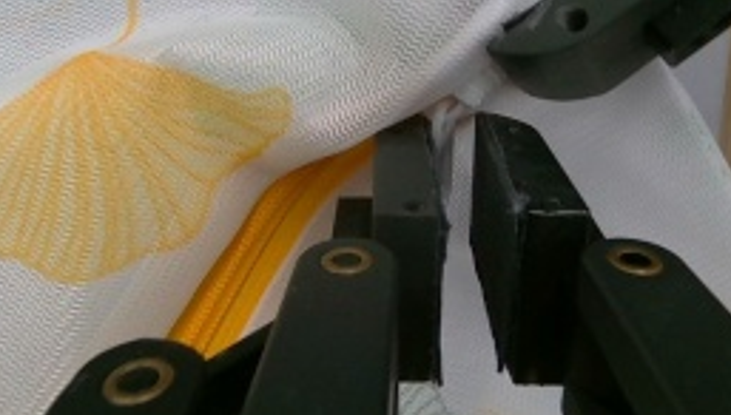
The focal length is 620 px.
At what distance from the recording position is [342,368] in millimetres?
61

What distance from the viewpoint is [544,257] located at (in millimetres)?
74

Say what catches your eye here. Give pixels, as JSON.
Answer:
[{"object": "zipper", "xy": [243, 254]}]

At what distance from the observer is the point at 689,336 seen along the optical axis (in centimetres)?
5.7

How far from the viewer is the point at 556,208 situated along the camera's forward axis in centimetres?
7.4

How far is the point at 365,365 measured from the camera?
0.199 feet

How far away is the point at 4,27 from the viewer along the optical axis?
0.12 meters

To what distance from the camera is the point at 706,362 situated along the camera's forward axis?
5.3 centimetres

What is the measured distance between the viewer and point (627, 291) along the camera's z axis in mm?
63
